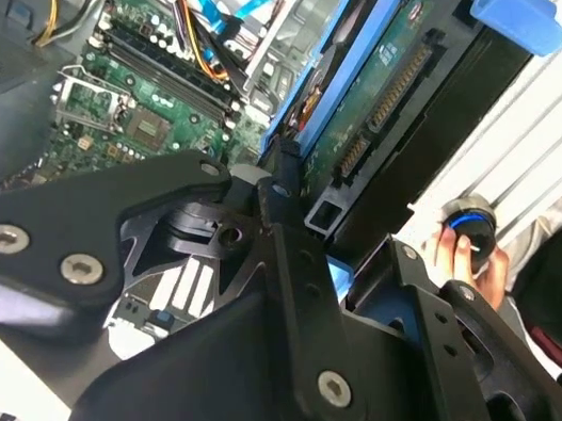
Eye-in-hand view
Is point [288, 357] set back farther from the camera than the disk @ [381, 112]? No
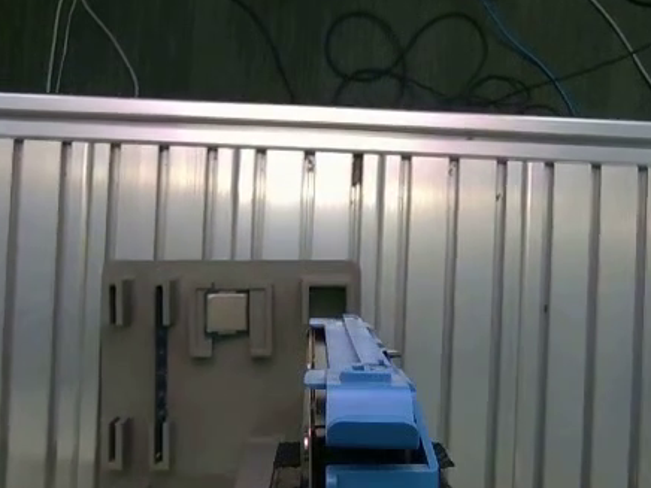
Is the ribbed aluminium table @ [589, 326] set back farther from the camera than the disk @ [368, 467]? Yes
